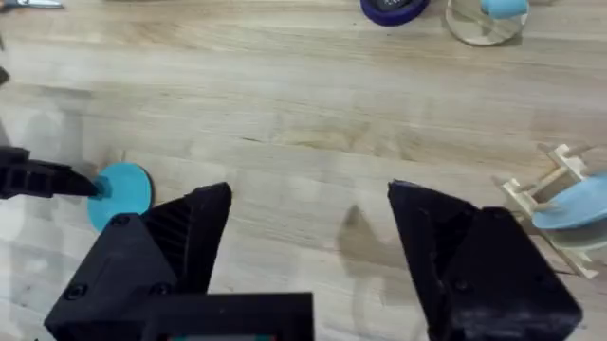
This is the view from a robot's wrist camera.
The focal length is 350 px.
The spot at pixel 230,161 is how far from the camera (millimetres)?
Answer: 515 millimetres
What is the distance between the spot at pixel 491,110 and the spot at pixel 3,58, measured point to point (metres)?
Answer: 0.874 metres
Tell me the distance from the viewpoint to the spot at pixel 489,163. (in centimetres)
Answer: 42.9 centimetres
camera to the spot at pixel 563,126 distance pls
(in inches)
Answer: 16.4 inches
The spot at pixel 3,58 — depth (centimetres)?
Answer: 67.8 centimetres
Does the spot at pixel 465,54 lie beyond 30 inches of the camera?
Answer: no
